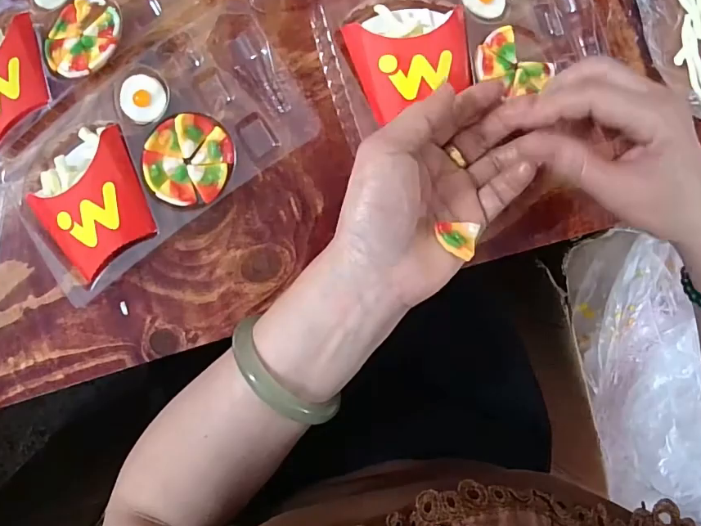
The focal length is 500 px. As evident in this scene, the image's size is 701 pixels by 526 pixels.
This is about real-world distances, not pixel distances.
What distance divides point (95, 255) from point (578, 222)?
33.2cm

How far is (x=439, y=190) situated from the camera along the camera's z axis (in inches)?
10.82

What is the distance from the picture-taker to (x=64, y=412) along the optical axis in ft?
3.19

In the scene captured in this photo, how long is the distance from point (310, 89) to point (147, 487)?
0.863ft

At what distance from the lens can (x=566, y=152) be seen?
0.737 ft

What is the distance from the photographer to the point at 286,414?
10.19 inches

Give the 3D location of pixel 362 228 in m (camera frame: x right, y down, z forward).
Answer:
(0.006, -0.016, 0.239)

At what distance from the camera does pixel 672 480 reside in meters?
0.52

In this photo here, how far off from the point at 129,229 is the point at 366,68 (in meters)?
0.17

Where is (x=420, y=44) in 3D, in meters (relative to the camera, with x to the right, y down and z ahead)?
(0.039, -0.134, 0.285)

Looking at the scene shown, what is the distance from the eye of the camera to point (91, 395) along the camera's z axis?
0.97 meters

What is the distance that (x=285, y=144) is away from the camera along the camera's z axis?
0.31 meters

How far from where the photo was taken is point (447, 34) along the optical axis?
28.6 centimetres

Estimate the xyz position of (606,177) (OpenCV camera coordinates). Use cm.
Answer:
(12.5, -4.5, 22.3)

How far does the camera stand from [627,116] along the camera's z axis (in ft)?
0.68
